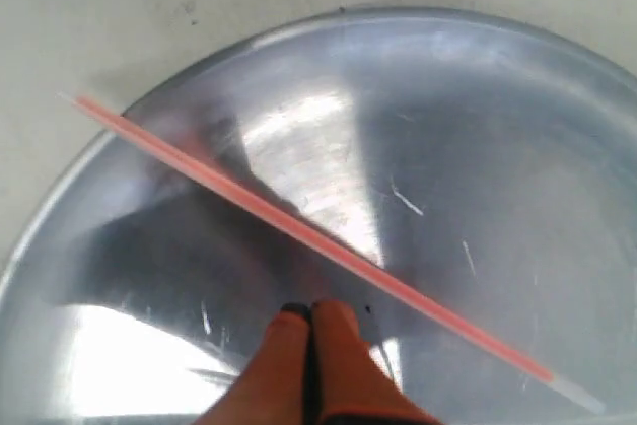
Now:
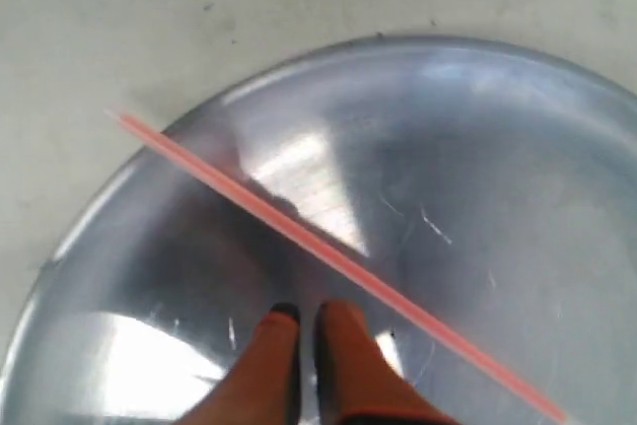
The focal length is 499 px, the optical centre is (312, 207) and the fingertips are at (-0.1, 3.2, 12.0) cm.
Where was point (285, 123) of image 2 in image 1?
[252, 101]
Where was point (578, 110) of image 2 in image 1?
[547, 75]
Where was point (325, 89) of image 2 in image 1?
[292, 64]
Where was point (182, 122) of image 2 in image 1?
[141, 103]
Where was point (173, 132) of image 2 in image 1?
[134, 114]
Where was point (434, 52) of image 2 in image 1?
[401, 22]
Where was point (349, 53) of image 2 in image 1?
[317, 25]
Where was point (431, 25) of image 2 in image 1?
out of view
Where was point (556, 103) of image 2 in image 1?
[524, 70]
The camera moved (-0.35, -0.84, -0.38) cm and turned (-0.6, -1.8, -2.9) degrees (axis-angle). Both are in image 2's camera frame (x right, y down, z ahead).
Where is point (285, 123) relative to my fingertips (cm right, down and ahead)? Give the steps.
In image 1: (252, 101)
Lens distortion: small
With the camera's turn undone = (252, 101) rotated by (0.6, 1.8, 2.9) degrees = (273, 93)
Shift in y = 93 − 123 = -30 px
Pixels from centre = 93 − 207 = -114 px
Depth = (focal length × move down − pixels from centre × move ahead) / shift = (499 × (-0.84) − (-114) × (-0.38)) / (-30) = (-419.16 − 43.32) / (-30) = -462.48 / (-30) = 15.4 cm
Right of the camera = (x − centre x) × depth / focal length = (285 − 312) × 15.4 / 499 = -0.8 cm
Down from the camera = (y − centre y) × depth / focal length = (123 − 207) × 15.4 / 499 = -2.6 cm
Offset = (right, down, depth) − fingertips = (-0.8, -2.6, 15.4) − (-0.1, 3.2, 12.0) = (-0.7, -5.8, 3.4) cm
Between the fingers? no
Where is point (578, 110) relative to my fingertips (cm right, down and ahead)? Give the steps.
In image 1: (547, 75)
Lens distortion: small
With the camera's turn undone = (547, 75) rotated by (0.6, 1.8, 2.9) degrees = (574, 80)
Shift in y = 80 − 110 = -30 px
Pixels from centre = 80 − 207 = -127 px
Depth = (focal length × move down − pixels from centre × move ahead) / shift = (499 × (-0.84) − (-127) × (-0.38)) / (-30) = (-419.16 − 48.26) / (-30) = -467.42 / (-30) = 15.6 cm
Right of the camera = (x − centre x) × depth / focal length = (578 − 312) × 15.6 / 499 = 8.3 cm
Down from the camera = (y − centre y) × depth / focal length = (110 − 207) × 15.6 / 499 = -3.0 cm
Offset = (right, down, depth) − fingertips = (8.3, -3.0, 15.6) − (-0.1, 3.2, 12.0) = (8.4, -6.2, 3.6) cm
Between the fingers? no
